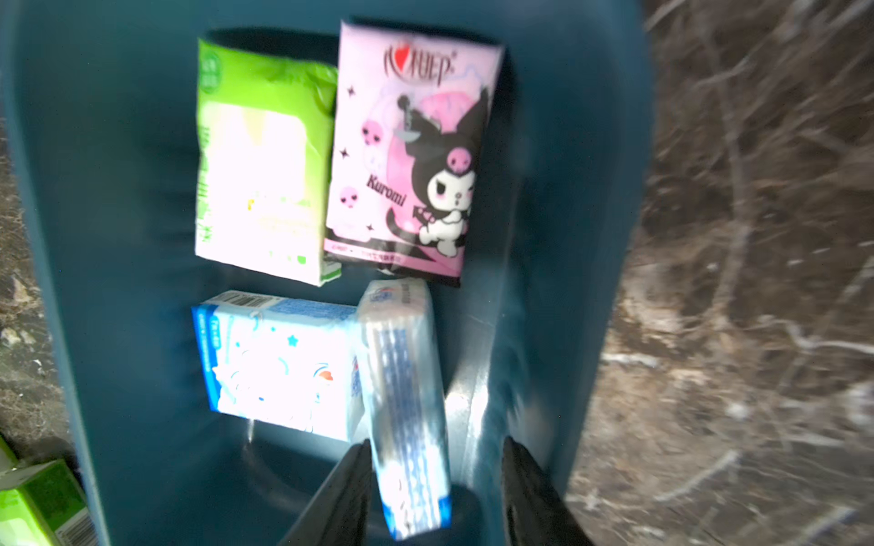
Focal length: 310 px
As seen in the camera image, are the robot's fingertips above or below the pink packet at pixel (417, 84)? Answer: below
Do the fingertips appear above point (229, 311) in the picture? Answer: no
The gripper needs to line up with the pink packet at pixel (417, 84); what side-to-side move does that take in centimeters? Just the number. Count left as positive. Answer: 0.6
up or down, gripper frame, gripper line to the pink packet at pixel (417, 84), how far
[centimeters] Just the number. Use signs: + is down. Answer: -9.6
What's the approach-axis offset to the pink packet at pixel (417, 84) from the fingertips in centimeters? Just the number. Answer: 4.6
